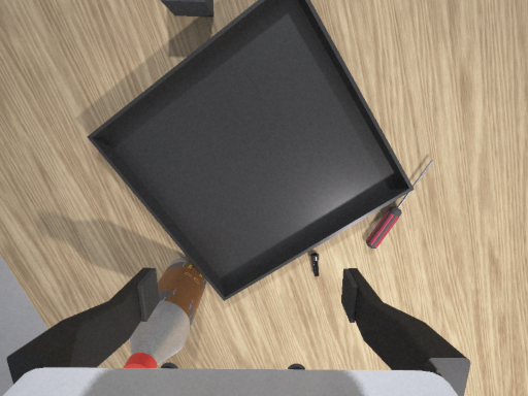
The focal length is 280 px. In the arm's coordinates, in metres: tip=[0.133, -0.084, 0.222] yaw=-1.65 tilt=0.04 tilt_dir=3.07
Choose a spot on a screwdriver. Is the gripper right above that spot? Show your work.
Screwdriver: pixel (389, 219)
Spot straight below the gripper: (262, 175)
Error right in the image ≈ 0.175 m
Error up in the image ≈ -0.058 m
Image right, in the arm's axes = (cos(yaw), sin(yaw)) = (cos(-1.65), sin(-1.65)) = (-0.079, -0.997)
Image up, in the arm's axes = (-sin(yaw), cos(yaw)) = (0.997, -0.079)
Move = error right × image right + error up × image up = 0.175 × (-0.079, -0.997) + (-0.058) × (0.997, -0.079) = (-0.072, -0.170) m
Goal = tip + move = (0.133, -0.084) + (-0.072, -0.170) = (0.061, -0.254) m
Length of the move = √((-0.072)² + (-0.170)²) = 0.185 m
Lined up (within 0.02 m)? 0.185 ≥ 0.02, so no
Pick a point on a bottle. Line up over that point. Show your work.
Bottle: pixel (168, 316)
Spot straight below the gripper: (262, 175)
Error right in the image ≈ -0.102 m
Error up in the image ≈ -0.131 m
Image right, in the arm's axes = (cos(yaw), sin(yaw)) = (cos(-1.65), sin(-1.65)) = (-0.079, -0.997)
Image up, in the arm's axes = (-sin(yaw), cos(yaw)) = (0.997, -0.079)
Move = error right × image right + error up × image up = -0.102 × (-0.079, -0.997) + (-0.131) × (0.997, -0.079) = (-0.123, 0.112) m
Goal = tip + move = (0.133, -0.084) + (-0.123, 0.112) = (0.010, 0.028) m
Length of the move = √((-0.123)² + 0.112²) = 0.166 m
Lined up before the move (within 0.02 m)? 0.166 ≥ 0.02, so no
